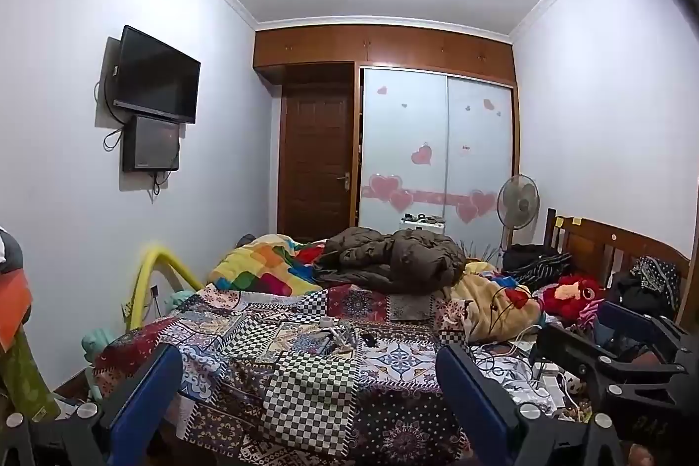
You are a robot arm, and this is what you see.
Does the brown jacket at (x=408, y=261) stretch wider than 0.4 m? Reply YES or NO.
NO

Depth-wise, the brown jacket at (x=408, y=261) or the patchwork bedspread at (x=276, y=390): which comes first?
Looks like the patchwork bedspread.

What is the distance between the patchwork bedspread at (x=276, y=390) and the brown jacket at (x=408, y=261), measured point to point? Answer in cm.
Around 57.9 cm, point to point.

